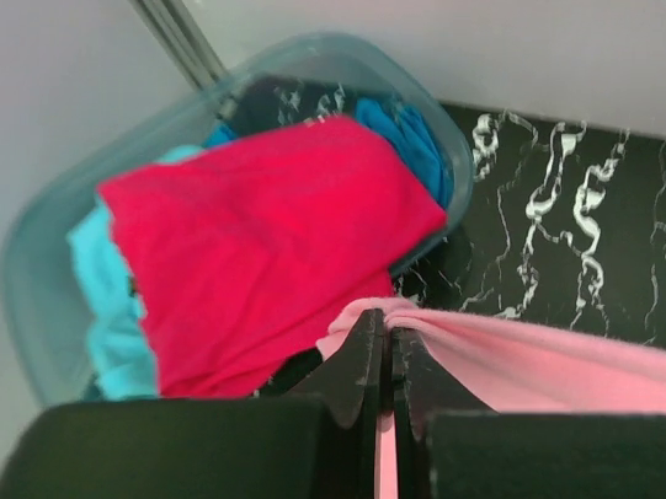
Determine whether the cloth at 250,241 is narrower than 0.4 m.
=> yes
